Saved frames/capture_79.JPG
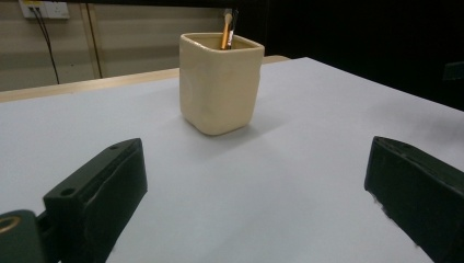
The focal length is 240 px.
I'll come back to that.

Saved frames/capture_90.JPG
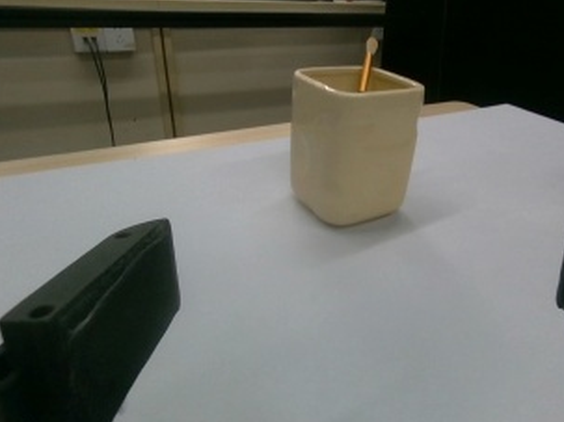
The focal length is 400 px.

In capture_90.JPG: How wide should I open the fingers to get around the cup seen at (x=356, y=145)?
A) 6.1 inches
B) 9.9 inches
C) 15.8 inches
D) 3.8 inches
D) 3.8 inches
